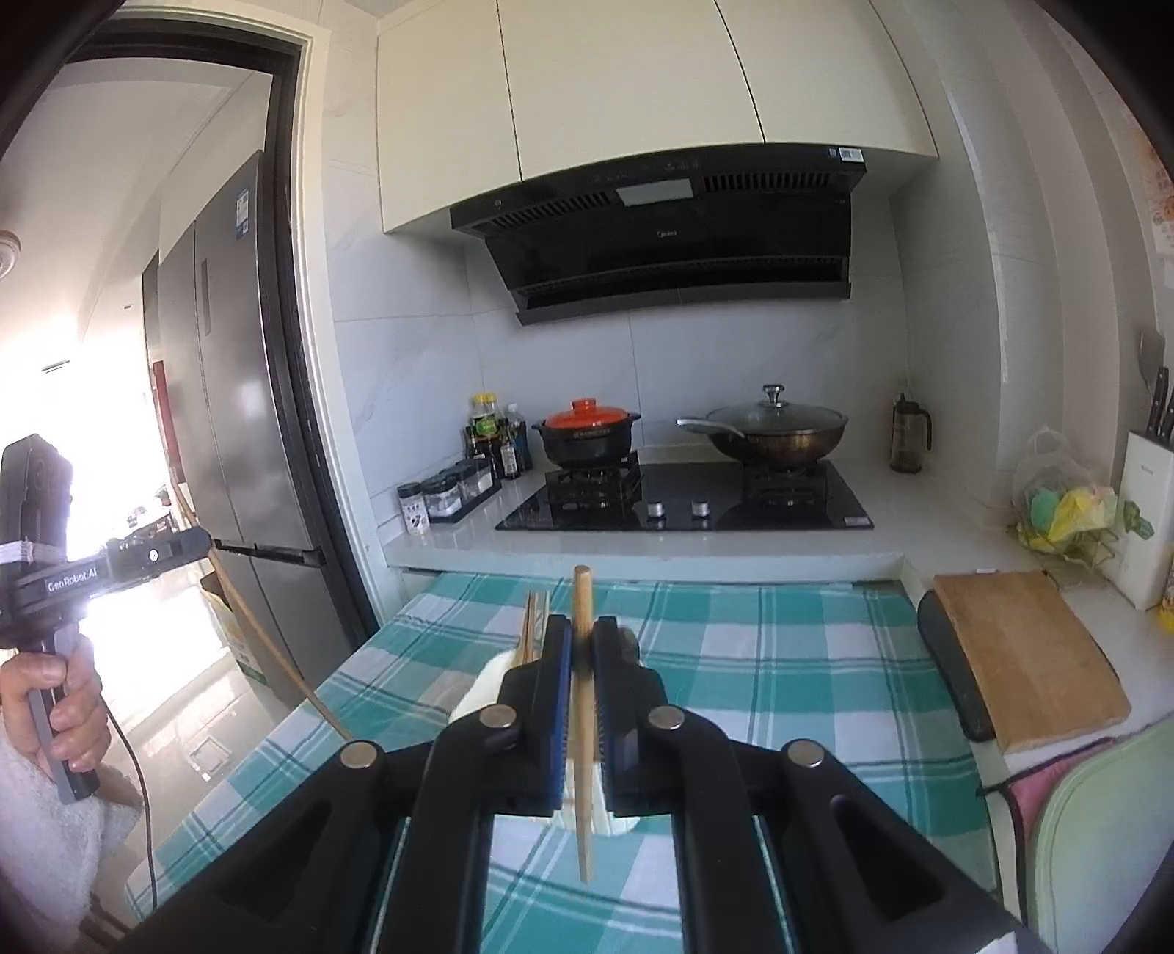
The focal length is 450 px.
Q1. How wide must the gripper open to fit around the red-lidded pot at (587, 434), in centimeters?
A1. Best guess: 12.7 cm.

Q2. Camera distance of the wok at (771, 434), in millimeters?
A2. Maybe 772 mm.

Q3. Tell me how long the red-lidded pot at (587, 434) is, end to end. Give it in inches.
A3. I'd guess 8.1 in.

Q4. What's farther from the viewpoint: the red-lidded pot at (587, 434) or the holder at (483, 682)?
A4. The red-lidded pot sits farther back.

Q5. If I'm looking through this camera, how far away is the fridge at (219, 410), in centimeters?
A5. Approximately 94.4 cm.

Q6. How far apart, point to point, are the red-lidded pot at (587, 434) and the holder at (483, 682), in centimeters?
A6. 65.0 cm

